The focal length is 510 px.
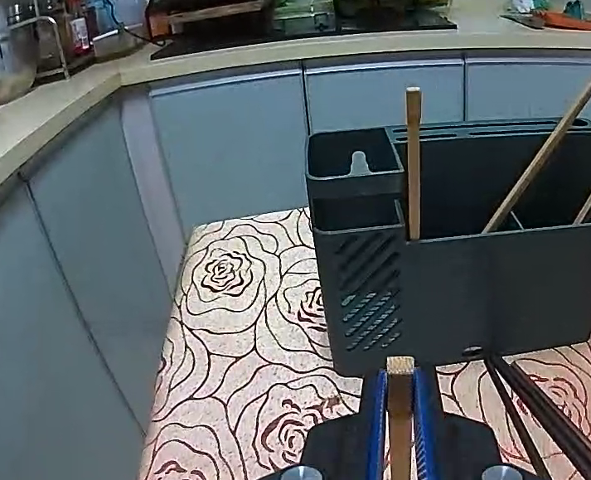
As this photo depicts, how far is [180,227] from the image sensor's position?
1.319 m

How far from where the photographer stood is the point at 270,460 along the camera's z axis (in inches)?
12.42

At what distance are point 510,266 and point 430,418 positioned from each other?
0.249m

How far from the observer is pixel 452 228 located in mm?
348

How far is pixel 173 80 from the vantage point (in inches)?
44.14

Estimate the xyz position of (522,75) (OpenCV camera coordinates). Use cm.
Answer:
(51.3, -39.1, 105.7)

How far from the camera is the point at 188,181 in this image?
4.104ft

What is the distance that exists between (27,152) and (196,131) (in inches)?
19.48

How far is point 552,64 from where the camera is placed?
103.6cm

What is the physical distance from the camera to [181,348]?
427 mm

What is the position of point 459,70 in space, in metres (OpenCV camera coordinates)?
(0.359, -0.387, 1.069)

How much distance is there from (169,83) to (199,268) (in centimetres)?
73.2

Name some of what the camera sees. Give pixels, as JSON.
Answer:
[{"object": "pale chopstick", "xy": [399, 453]}]

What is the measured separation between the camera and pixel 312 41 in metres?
1.081

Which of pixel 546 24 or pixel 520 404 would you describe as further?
pixel 546 24

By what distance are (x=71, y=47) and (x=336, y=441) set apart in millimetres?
1478

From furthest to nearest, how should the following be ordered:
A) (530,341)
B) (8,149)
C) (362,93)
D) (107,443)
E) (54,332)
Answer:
1. (362,93)
2. (107,443)
3. (54,332)
4. (8,149)
5. (530,341)

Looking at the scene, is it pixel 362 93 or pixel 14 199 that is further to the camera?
pixel 362 93
